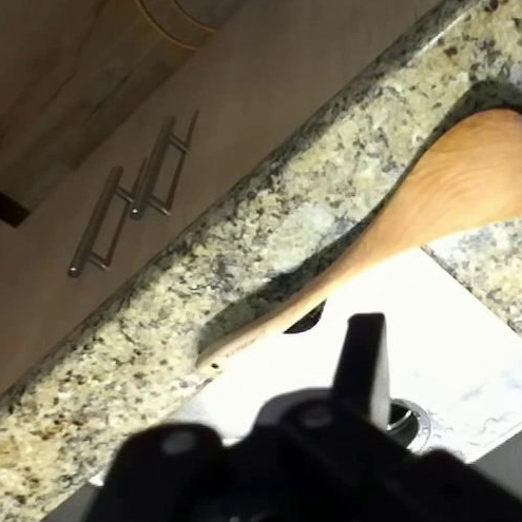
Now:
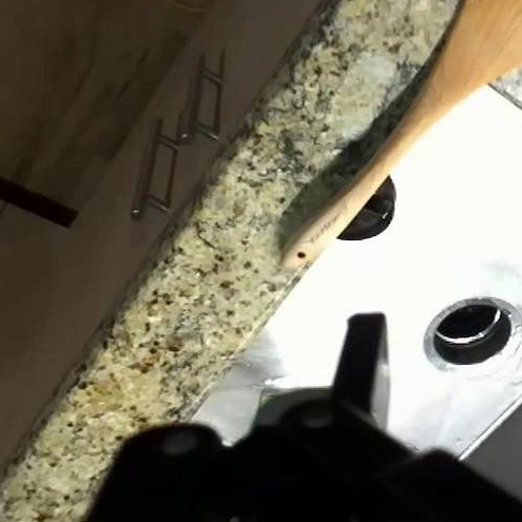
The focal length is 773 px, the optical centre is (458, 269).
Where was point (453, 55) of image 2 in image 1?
[388, 219]
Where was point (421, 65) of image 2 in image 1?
[357, 221]
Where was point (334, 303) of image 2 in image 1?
[252, 381]
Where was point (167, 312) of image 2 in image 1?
[77, 391]
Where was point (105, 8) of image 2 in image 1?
[97, 28]
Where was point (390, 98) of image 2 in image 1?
[324, 243]
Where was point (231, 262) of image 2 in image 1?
[148, 357]
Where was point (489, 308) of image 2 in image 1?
[401, 407]
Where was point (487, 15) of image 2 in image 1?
[424, 192]
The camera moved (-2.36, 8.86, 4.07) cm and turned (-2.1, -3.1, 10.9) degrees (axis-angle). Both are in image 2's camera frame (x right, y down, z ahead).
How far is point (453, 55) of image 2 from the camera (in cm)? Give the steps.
Match in image 1: (388, 219)
Lens distortion: small
With the camera's turn undone = (388, 219) rotated by (2.1, 3.1, -10.9) degrees = (419, 201)
Shift in y = 201 - 55 = 146 px
Pixels from centre = 201 - 269 = -68 px
Depth = (focal length · move down - pixels from centre · move ahead) / shift = (773 · 8.86 - (-68) · 4.07) / 146 = (6848.78 - (-276.76)) / 146 = 7125.54 / 146 = 48.8 cm
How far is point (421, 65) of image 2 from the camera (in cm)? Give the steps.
Match in image 1: (357, 221)
Lens distortion: small
With the camera's turn undone = (357, 221) rotated by (2.1, 3.1, -10.9) degrees = (389, 209)
Shift in y = 209 - 65 = 144 px
Pixels from centre = 209 - 269 = -60 px
Depth = (focal length · move down - pixels from centre · move ahead) / shift = (773 · 8.86 - (-60) · 4.07) / 144 = (6848.78 - (-244.2)) / 144 = 7092.98 / 144 = 49.3 cm
